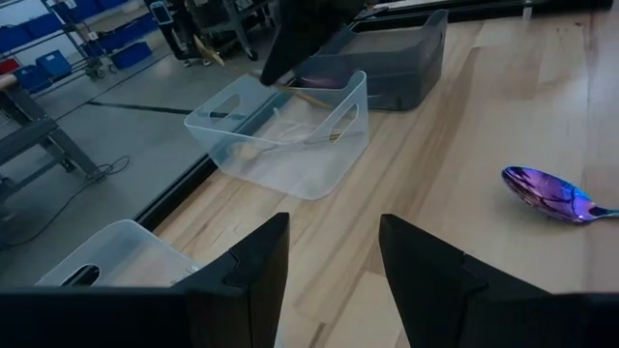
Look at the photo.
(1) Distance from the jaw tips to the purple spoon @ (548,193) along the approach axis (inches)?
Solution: About 4.6 inches.
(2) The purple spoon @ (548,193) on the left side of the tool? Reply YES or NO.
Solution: NO.
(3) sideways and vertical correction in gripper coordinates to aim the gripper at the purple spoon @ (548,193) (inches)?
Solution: Right 6.5 inches / down 1.4 inches.
